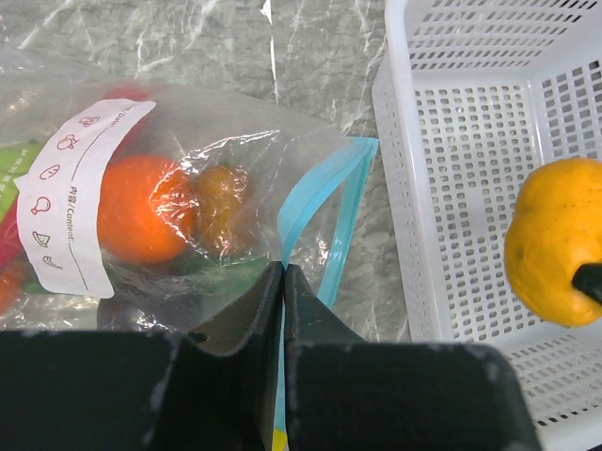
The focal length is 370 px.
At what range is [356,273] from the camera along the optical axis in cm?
33.4

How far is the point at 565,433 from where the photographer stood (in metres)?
0.271

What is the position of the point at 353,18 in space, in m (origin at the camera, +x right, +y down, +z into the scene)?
(0.051, -0.198, 0.345)

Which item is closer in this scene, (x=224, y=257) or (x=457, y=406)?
(x=457, y=406)

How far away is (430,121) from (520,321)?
8.83 inches

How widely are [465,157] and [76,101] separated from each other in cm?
34.9

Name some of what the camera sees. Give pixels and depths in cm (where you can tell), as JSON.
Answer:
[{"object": "basket", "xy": [451, 122], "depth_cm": 36.2}, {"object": "bag", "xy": [188, 122], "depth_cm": 29.3}, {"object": "kiwi", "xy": [221, 202]}]

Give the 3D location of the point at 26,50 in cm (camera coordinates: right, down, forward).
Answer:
(-20.2, -13.2, 27.0)

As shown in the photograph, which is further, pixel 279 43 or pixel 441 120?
pixel 441 120

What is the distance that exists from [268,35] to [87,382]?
343 millimetres

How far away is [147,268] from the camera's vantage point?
26.0 centimetres

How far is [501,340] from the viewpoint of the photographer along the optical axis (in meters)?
0.367

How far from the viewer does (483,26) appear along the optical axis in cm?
30.3

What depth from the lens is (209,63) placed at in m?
0.306

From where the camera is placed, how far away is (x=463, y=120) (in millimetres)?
369

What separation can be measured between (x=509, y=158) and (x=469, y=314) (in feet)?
0.546

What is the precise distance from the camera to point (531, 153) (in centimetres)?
38.8

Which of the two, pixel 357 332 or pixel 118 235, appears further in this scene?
pixel 357 332
